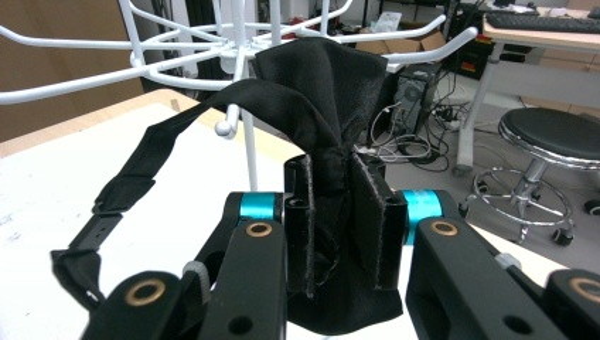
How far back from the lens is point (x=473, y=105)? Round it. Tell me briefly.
It's about 155 cm away.
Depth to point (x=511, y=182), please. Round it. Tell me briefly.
Point (x=511, y=182) sits about 136 cm away.
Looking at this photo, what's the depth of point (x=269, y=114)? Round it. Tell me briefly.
Roughly 11 cm from the viewpoint.
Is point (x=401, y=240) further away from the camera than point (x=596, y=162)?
No
